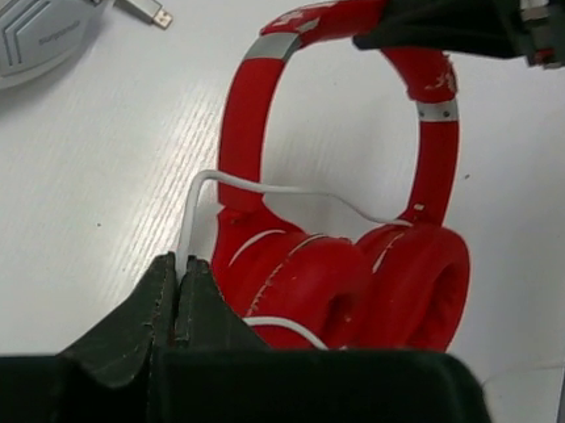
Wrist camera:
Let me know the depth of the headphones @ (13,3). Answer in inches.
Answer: about 12.1 inches
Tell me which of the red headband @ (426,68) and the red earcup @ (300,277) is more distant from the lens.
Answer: the red headband
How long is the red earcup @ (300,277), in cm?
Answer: about 5.9 centimeters
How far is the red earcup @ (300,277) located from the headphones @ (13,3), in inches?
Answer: about 9.4 inches
